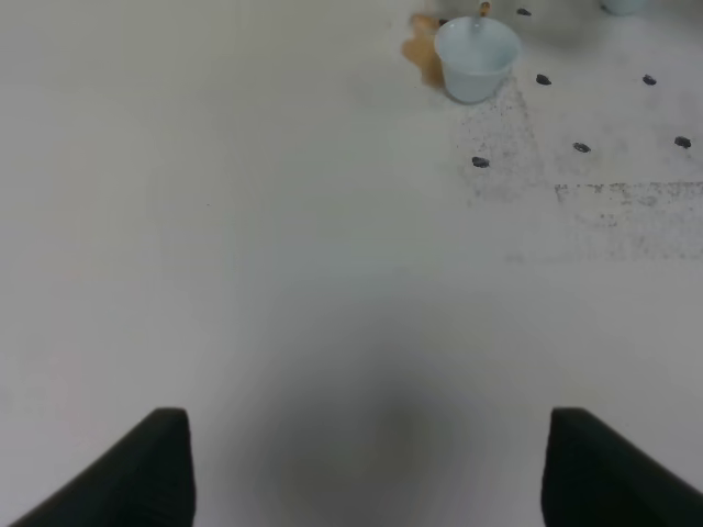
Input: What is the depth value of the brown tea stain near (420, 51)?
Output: 50.7 cm
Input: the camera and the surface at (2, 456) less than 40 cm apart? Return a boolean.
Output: true
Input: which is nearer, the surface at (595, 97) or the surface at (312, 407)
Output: the surface at (312, 407)
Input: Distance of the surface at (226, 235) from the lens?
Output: 40.5 cm
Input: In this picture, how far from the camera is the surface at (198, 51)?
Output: 49.8 cm
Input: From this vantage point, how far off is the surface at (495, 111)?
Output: 47.3 cm
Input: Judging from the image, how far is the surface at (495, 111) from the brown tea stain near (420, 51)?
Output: 8.1 cm
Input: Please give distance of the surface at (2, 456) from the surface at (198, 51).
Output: 31.1 cm
